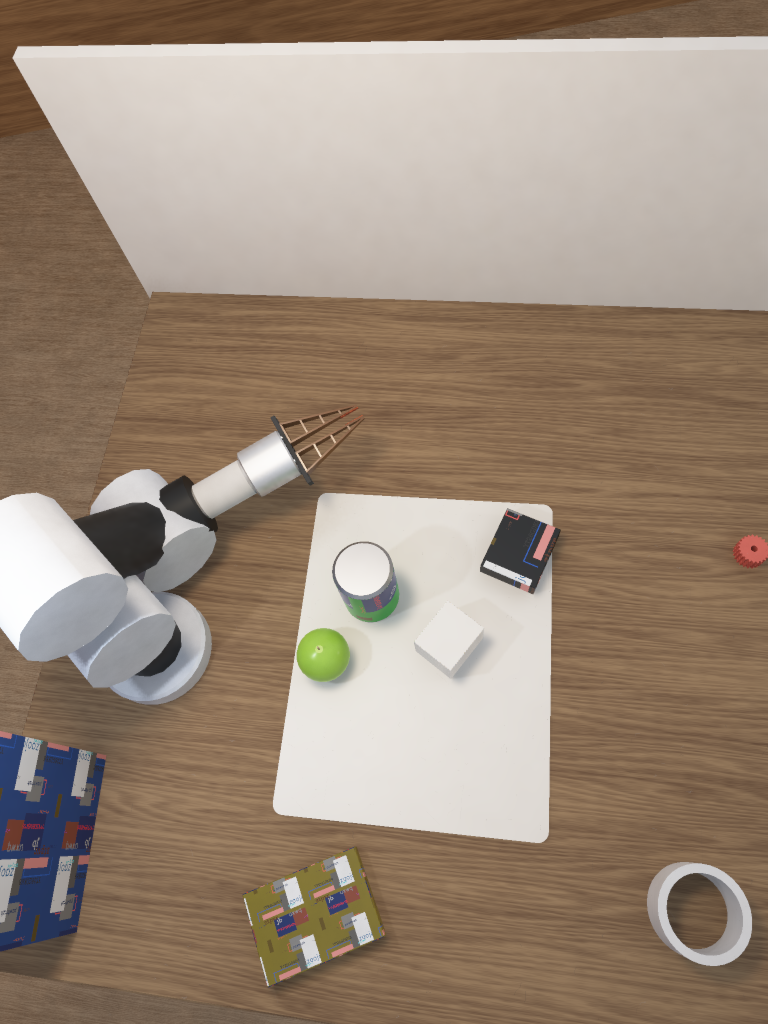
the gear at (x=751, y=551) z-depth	0.941 m
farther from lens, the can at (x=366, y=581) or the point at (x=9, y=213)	the point at (x=9, y=213)
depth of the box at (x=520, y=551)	0.961 m
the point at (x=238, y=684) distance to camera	0.954 m
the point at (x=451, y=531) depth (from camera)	1.010 m
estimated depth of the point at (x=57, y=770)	0.817 m
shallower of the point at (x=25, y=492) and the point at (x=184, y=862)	the point at (x=184, y=862)
